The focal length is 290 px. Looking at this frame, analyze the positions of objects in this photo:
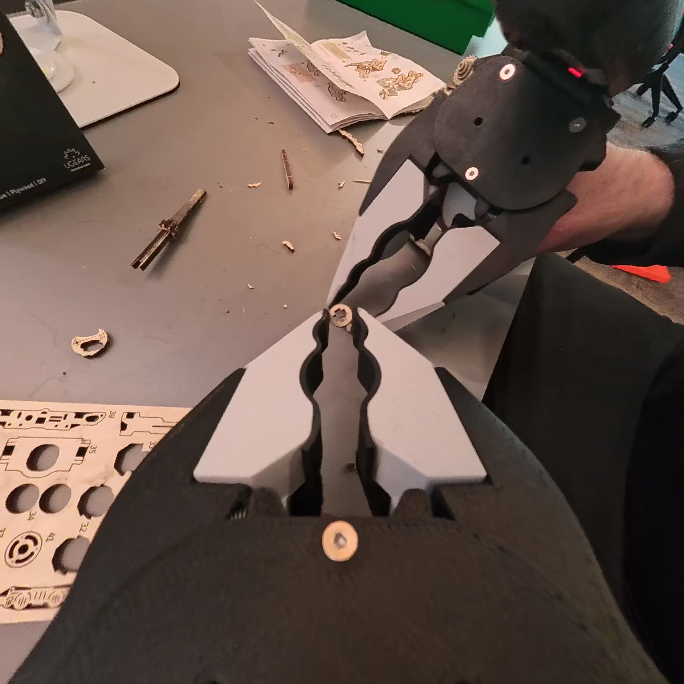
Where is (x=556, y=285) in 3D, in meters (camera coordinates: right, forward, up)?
(0.210, 0.281, 0.055)

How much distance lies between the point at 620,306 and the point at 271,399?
357 mm

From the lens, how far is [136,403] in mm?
163

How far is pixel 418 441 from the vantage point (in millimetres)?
71

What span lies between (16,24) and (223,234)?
1.056ft

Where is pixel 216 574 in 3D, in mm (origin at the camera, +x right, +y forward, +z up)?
(-20, 45, -37)

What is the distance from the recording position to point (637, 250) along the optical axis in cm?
20.1

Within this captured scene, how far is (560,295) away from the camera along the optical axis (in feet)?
0.90

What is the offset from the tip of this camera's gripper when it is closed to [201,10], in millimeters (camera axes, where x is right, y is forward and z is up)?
(-178, 211, 403)

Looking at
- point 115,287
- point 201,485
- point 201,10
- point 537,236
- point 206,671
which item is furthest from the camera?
point 201,10

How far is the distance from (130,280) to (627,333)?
1.350 ft

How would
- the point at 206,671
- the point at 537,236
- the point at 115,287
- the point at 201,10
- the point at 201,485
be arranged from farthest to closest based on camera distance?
the point at 201,10
the point at 115,287
the point at 537,236
the point at 201,485
the point at 206,671

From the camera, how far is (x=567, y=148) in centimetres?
12.5

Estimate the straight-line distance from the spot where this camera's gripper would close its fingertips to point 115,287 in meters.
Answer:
0.16

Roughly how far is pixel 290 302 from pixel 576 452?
0.23 m

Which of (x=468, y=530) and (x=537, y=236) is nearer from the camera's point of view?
(x=468, y=530)

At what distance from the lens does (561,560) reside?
0.05m

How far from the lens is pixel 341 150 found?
29.4 cm

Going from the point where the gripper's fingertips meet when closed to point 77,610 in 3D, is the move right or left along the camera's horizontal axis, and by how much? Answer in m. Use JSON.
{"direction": "left", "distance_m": 0.041}

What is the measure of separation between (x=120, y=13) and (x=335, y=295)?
443 mm

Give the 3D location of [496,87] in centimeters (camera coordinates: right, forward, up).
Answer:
(7.1, 13.3, 11.8)

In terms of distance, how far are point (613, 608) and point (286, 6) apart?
0.65 metres

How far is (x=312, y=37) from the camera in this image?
386 mm

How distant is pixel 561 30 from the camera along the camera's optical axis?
2.75 inches

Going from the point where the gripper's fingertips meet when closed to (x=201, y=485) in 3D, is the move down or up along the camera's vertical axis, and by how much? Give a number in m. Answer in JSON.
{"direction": "down", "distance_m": 0.046}

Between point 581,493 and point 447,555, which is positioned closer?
point 447,555
